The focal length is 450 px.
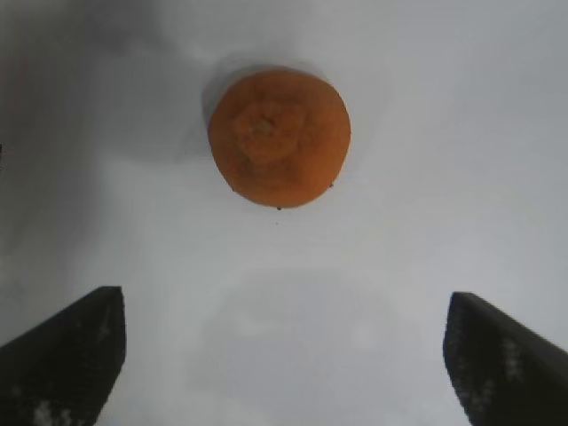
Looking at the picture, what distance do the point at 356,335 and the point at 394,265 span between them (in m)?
0.045

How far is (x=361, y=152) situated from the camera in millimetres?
242

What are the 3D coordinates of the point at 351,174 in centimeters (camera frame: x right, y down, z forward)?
(3.5, -1.5, 24.4)

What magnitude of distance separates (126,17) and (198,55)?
0.044 m

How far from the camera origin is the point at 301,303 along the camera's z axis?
0.841 ft

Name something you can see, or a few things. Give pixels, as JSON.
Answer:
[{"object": "orange", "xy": [280, 138]}]

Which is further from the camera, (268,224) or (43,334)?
(268,224)

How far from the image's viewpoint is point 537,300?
0.790ft

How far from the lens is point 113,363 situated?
0.371 feet

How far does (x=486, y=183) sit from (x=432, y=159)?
0.099ft

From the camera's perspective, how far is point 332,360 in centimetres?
25.9

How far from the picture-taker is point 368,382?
0.258 meters

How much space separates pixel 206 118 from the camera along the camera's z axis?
0.821 ft

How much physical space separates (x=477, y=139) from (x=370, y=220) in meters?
0.068

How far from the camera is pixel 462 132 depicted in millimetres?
235

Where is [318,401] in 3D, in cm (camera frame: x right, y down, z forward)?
(1.8, 11.4, 26.3)

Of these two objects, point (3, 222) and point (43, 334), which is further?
point (3, 222)
